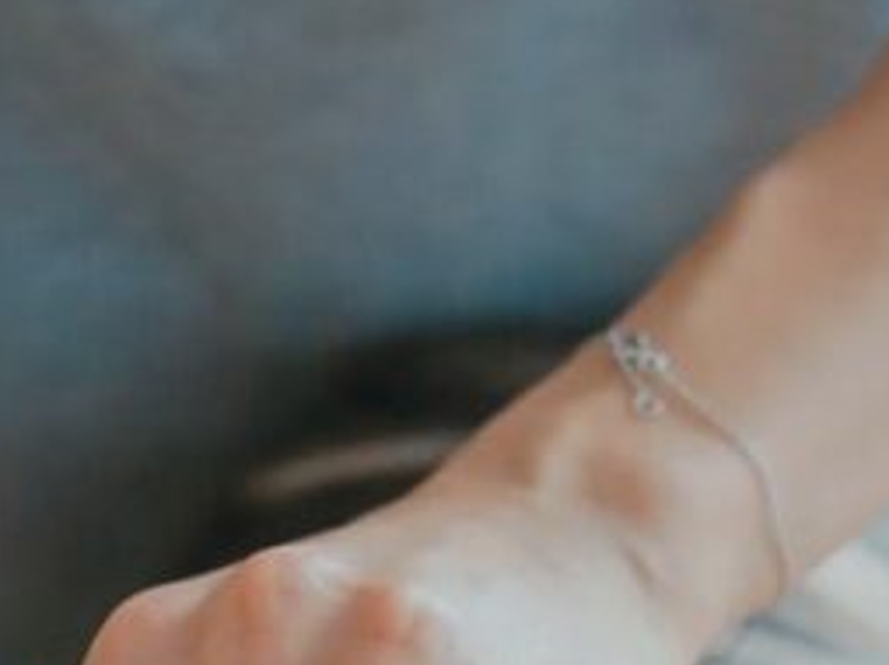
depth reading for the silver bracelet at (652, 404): 81.7 centimetres
